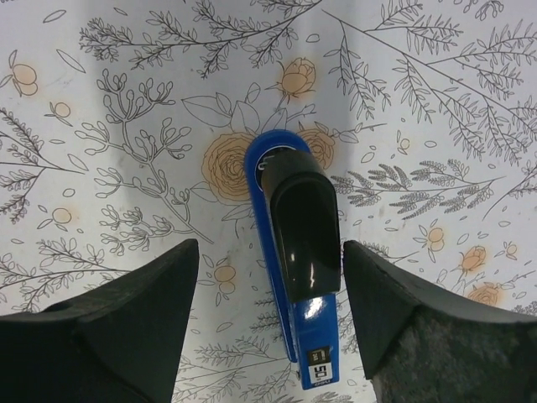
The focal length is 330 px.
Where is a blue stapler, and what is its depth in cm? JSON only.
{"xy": [291, 192], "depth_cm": 12.4}
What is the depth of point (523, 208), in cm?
22.0
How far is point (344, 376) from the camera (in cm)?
24.4
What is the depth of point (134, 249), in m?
0.18
